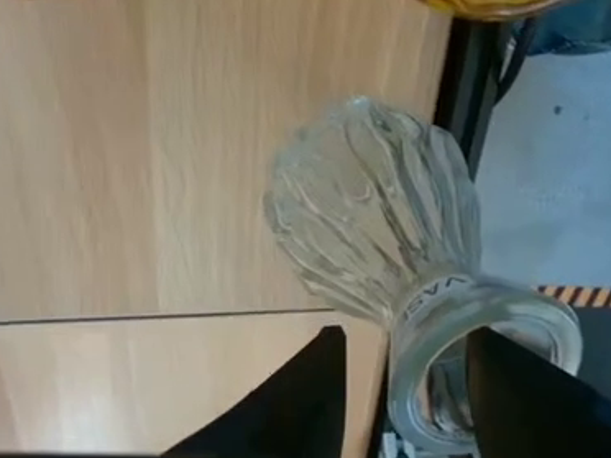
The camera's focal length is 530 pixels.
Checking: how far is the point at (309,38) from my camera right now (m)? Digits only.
0.168
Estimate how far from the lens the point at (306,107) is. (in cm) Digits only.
17.8
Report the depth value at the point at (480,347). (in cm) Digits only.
9.2
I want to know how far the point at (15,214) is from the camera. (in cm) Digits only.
17.5
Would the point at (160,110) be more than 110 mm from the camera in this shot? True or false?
true
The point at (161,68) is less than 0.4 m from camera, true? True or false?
true
